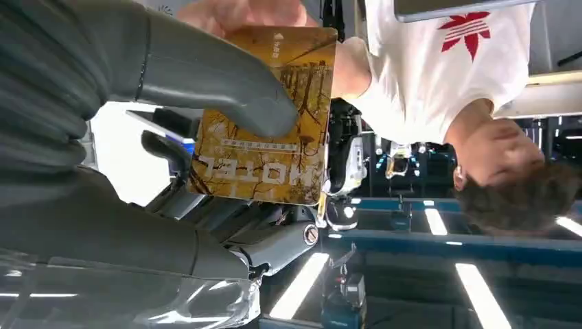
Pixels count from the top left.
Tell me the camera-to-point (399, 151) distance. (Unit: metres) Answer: 3.82 meters
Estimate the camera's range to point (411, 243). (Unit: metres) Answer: 3.64 meters
